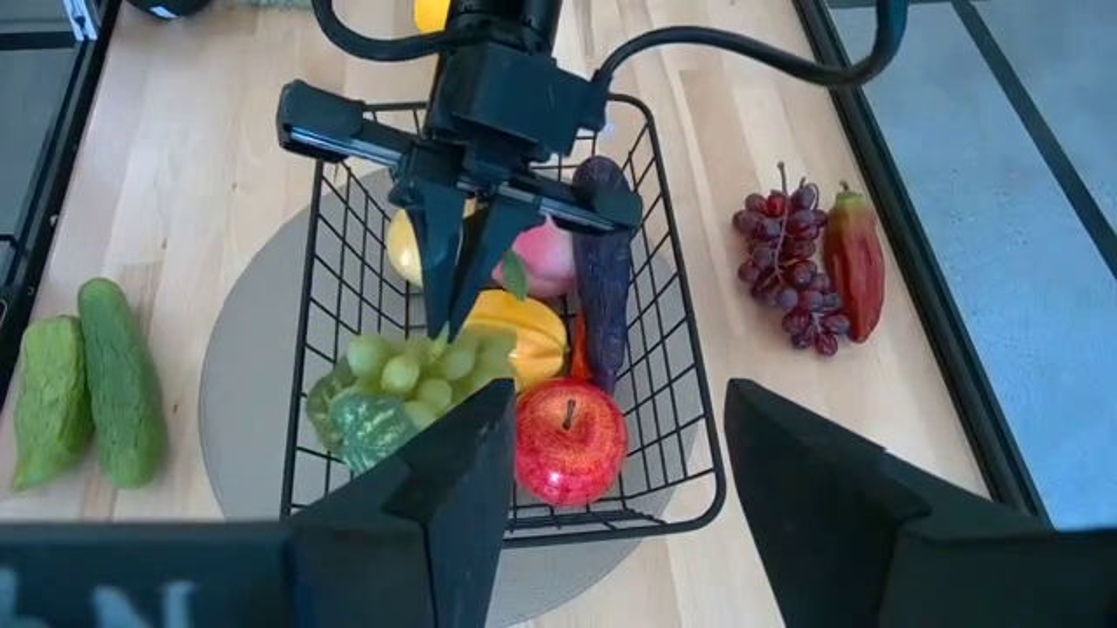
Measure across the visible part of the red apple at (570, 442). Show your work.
Real size ≈ 7.8 cm
Edges: (570, 377), (570, 506)
Apparent size = 506 - 377 = 129 px
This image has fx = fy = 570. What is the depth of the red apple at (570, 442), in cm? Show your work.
Depth = focal length × real size / apparent size = 570 × 7.8 / 129 = 34.5 cm
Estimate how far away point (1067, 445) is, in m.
1.267
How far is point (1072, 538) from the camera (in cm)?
4.1
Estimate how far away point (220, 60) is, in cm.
55.5
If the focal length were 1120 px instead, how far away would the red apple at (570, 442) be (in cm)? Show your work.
Depth = focal length × real size / apparent size = 1120 × 7.8 / 129 = 67.7 cm
